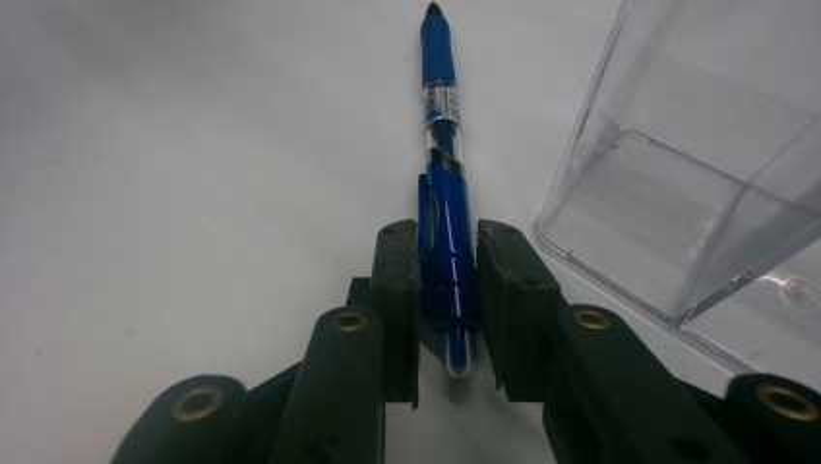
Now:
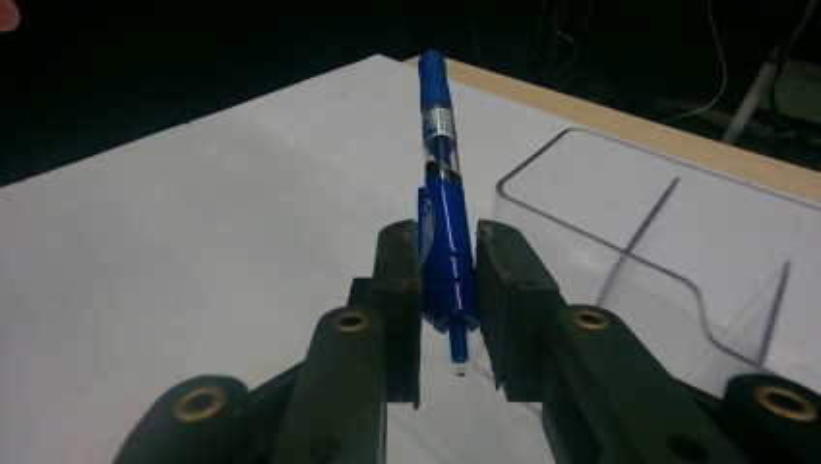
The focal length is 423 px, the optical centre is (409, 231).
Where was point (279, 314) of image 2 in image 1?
[220, 166]
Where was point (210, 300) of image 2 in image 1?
[109, 149]
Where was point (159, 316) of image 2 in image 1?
[28, 176]
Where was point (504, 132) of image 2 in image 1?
out of view
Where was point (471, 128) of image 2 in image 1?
out of view
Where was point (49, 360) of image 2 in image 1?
out of view
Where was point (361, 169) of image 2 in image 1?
out of view
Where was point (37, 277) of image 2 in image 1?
out of view
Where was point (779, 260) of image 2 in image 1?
out of view
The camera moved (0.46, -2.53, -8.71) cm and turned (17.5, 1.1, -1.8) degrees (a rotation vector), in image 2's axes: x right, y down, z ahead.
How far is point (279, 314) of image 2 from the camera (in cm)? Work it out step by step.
In image 1: (220, 166)
Lens distortion: small
Corrected for the turn = (220, 166) rotated by (-17.5, -1.1, 1.8) degrees = (211, 290)
Parallax in x = 211 - 279 = -68 px
Pixels from centre = 211 - 409 = -198 px
Depth = (focal length * move right - pixels from centre * move ahead) / parallax = (423 * 0.46 - (-198) * (-8.71)) / (-68) = (194.58 - 1724.58) / (-68) = -1530 / (-68) = 22.5 cm
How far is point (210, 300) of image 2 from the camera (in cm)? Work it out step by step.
In image 1: (109, 149)
Lens distortion: small
Corrected for the turn = (109, 149) rotated by (-17.5, -1.1, 1.8) degrees = (102, 270)
Parallax in x = 102 - 210 = -108 px
Pixels from centre = 102 - 409 = -307 px
Depth = (focal length * move right - pixels from centre * move ahead) / parallax = (423 * 0.46 - (-307) * (-8.71)) / (-108) = (194.58 - 2673.97) / (-108) = -2479.39 / (-108) = 23.0 cm
